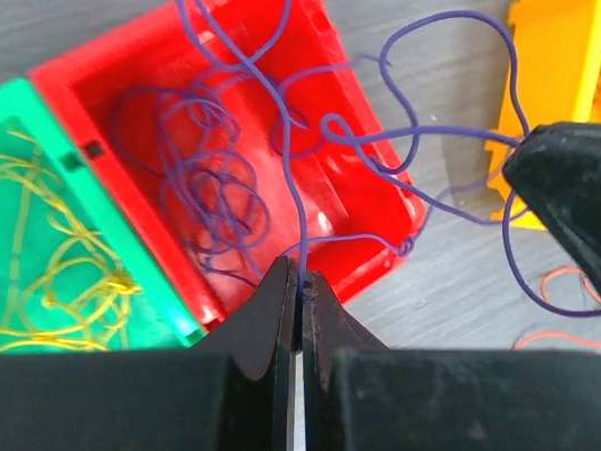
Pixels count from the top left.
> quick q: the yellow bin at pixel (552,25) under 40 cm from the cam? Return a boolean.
true
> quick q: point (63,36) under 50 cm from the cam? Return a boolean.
true
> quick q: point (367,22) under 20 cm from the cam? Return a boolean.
false
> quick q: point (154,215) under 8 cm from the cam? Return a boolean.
false
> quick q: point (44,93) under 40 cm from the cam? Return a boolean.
true
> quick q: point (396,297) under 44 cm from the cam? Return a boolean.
true
